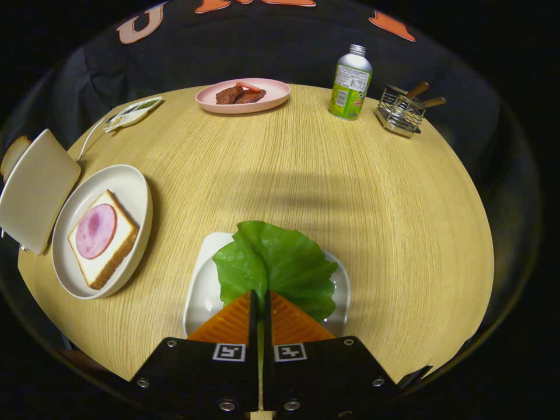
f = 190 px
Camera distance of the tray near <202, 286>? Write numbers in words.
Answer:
Fifteen centimetres
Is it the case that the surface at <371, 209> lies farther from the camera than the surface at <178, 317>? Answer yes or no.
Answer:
Yes
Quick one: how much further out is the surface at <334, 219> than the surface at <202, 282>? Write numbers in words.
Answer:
Four centimetres
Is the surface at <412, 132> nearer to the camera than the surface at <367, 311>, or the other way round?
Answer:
The surface at <367, 311>
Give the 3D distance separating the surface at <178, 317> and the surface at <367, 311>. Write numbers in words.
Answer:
Eighteen centimetres
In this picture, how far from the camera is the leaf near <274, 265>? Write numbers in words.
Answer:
Fourteen centimetres
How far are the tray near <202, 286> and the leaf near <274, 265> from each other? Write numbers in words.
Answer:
Seven centimetres
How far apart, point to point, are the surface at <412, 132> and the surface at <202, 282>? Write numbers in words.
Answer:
Forty-three centimetres
